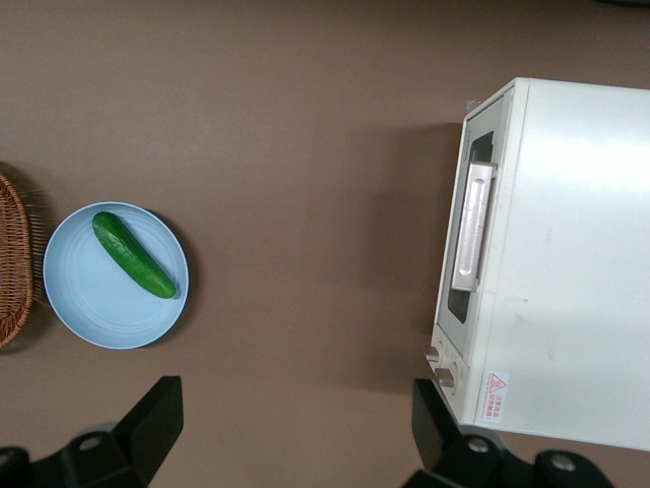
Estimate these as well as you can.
Looking at the spot at (159, 233) and the door at (454, 275), what sits nearer the lens is the door at (454, 275).
The depth of the spot at (499, 398) is 40.1 cm.
Looking at the spot at (92, 256) and the spot at (528, 350), what sits nearer the lens is the spot at (528, 350).
Comparing the spot at (592, 87) with the spot at (478, 97), the nearer to the camera is the spot at (592, 87).
Along the camera's viewing axis, the spot at (256, 234) is 60.0 cm out.
From the door at (454, 275) to the spot at (92, 256) it is 53.3 cm.
